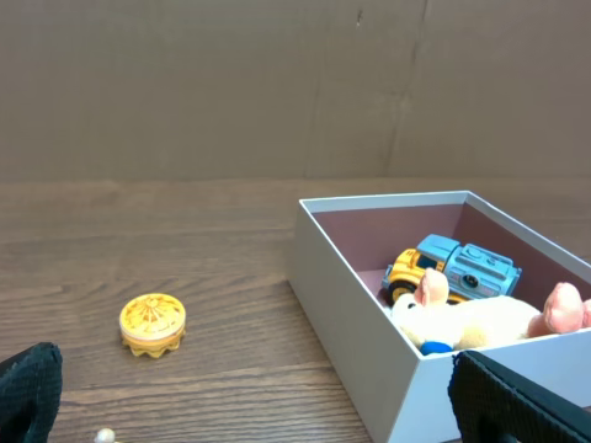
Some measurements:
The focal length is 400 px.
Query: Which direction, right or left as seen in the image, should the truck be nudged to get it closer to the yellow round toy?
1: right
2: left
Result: 2
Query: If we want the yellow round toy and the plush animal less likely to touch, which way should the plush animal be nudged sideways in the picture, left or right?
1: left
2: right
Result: 2
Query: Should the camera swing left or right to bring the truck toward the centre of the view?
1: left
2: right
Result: 2
